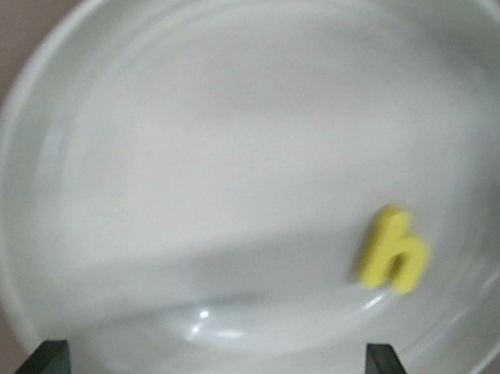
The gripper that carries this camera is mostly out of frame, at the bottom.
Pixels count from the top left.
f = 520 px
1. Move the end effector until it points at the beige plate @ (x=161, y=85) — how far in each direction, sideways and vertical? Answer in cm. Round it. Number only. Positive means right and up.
-2, 9
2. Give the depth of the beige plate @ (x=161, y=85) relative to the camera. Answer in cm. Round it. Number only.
18
